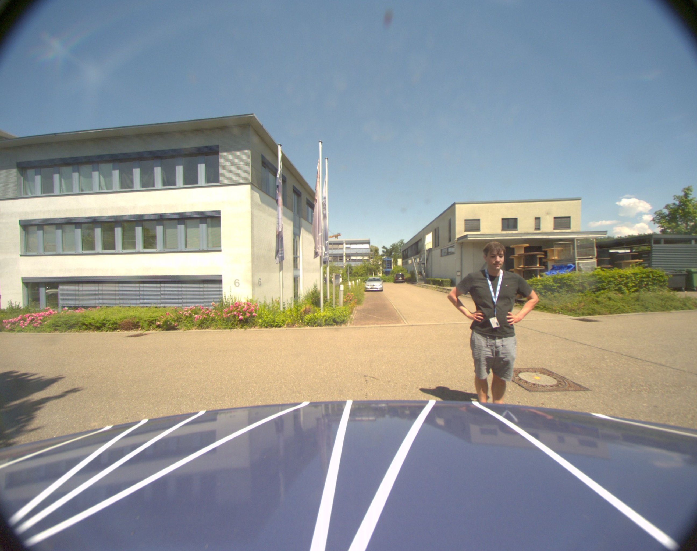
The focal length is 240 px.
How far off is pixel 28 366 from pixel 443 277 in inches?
1265

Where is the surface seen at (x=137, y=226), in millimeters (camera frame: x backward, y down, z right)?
(-12932, -2735, -11217)

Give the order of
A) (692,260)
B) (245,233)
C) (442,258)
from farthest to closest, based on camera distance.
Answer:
1. (442,258)
2. (692,260)
3. (245,233)

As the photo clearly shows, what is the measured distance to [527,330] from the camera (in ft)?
7.45

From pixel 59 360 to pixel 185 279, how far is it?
691 cm

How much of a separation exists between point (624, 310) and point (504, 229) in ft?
65.0

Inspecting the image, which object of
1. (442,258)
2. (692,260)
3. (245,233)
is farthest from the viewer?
(442,258)

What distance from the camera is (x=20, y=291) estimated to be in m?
13.9

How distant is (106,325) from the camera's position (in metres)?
8.68

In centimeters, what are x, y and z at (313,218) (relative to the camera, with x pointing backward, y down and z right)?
(-871, -212, -130)

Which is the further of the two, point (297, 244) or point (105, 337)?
point (297, 244)

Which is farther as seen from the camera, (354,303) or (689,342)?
(354,303)

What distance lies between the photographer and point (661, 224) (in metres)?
20.9

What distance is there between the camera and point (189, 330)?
27.9ft

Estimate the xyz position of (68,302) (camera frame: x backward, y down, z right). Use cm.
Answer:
(-1357, 133, -1560)

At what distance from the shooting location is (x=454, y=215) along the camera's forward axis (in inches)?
1056

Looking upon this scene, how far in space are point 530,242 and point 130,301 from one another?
111 feet

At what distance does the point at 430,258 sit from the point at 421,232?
8.70 meters

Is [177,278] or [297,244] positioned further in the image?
[297,244]

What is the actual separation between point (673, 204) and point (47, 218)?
4484 centimetres

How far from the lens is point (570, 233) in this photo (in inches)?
886

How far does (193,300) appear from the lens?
492 inches

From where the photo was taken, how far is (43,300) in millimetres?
15573
